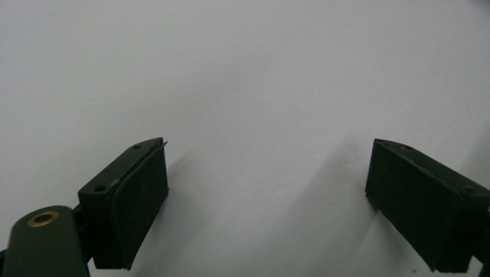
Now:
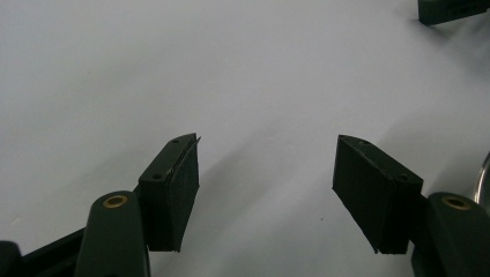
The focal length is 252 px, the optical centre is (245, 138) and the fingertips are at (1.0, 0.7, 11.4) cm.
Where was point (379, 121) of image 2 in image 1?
[466, 121]
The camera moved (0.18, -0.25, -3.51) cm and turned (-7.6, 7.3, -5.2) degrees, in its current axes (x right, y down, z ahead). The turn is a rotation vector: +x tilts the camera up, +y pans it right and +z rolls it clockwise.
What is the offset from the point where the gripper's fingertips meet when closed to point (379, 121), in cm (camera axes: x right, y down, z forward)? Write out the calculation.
Same point in image 1: (466, 121)
Lens distortion: small
Corrected for the turn = (466, 121) rotated by (7.6, -7.3, 5.2) degrees = (419, 107)
Disparity in x = 419 - 379 = 40 px
Pixels from centre = 419 - 245 = 174 px
Depth = (focal length · move right - pixels from centre · move ahead) / disparity = (252 · 0.18 - 174 · (-3.51)) / 40 = (45.36 - (-610.74)) / 40 = 656.1 / 40 = 16.4 cm
Right of the camera = (x - centre x) · depth / focal length = (379 - 245) · 16.4 / 252 = 8.7 cm
Down from the camera = (y - centre y) · depth / focal length = (121 - 138) · 16.4 / 252 = -1.1 cm
From the fingertips = (right, down, depth) - fingertips = (8.7, -1.1, 16.4) - (1.0, 0.7, 11.4) = (7.7, -1.8, 5.0) cm
If I closed now, would that point be between the fingertips? no
